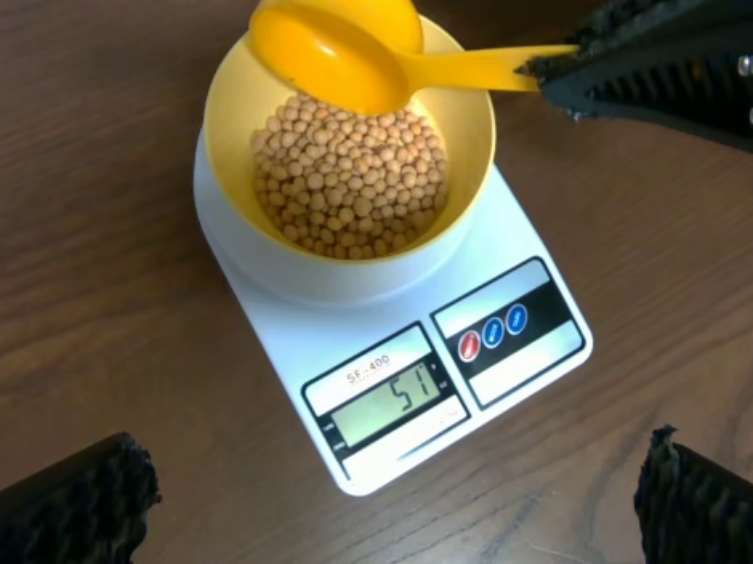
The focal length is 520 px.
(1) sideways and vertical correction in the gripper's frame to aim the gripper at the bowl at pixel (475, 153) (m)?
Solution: 0.034 right, 0.025 up
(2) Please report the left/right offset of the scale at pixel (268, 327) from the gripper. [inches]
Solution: 2.4 left
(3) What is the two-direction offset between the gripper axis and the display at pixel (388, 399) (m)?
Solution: 0.005 left, 0.088 down
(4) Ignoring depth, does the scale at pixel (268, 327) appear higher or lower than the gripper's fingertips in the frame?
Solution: Higher.
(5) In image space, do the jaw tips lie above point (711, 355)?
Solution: No.
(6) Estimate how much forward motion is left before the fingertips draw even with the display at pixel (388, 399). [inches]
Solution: 5.3
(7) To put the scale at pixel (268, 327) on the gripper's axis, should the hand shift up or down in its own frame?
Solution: down
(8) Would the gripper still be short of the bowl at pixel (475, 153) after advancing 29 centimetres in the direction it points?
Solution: No.
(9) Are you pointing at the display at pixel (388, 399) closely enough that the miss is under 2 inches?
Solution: No.
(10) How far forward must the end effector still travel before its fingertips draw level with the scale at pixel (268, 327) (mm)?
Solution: 145
